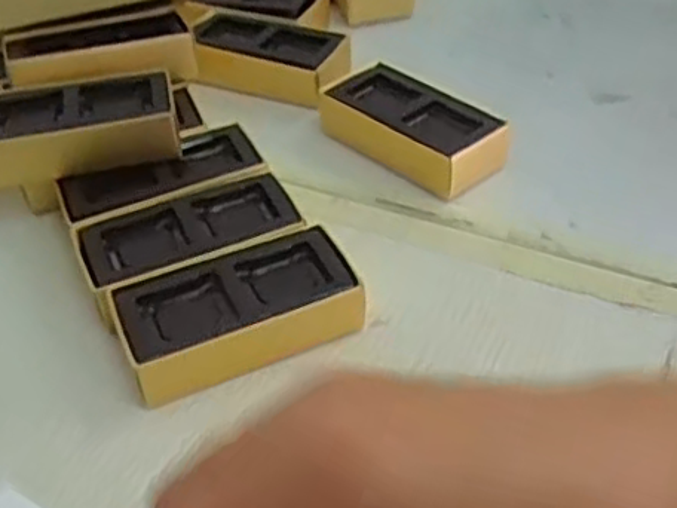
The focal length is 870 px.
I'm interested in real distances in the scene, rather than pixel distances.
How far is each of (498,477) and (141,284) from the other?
0.947 feet

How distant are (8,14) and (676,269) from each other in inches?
17.28

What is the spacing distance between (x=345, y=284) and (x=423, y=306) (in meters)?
0.05

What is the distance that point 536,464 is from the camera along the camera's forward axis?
0.18 metres

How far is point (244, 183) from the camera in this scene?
1.592 feet

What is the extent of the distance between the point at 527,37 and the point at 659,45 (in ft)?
0.32

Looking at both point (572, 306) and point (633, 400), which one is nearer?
point (633, 400)

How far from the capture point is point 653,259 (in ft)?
1.56

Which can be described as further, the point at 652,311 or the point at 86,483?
the point at 652,311

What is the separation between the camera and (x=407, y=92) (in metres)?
0.56

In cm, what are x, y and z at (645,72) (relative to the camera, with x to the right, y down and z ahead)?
(21.4, -12.7, 60.5)

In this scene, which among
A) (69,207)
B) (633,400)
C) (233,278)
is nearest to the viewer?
(633,400)

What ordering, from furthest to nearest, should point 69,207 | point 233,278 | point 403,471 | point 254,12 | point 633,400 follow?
1. point 254,12
2. point 69,207
3. point 233,278
4. point 633,400
5. point 403,471

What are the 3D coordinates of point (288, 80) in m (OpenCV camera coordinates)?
(-0.034, -0.119, 0.599)

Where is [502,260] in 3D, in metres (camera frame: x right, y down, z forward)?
(0.090, 0.004, 0.479)

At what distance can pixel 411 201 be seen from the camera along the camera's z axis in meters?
0.52

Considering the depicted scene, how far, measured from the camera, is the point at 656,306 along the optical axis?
0.45 m

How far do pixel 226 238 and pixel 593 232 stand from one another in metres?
0.21

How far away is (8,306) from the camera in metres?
0.48

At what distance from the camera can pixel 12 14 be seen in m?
0.57

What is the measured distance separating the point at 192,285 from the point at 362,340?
90 mm

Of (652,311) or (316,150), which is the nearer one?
(652,311)

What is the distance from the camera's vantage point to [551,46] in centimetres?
65.7
